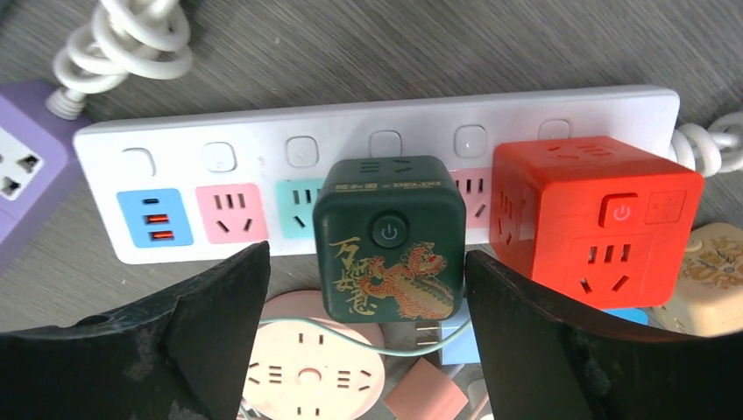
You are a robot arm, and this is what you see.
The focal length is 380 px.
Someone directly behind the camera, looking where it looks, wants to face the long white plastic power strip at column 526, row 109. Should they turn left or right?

right

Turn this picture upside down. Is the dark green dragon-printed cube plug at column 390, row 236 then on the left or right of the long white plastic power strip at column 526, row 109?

right

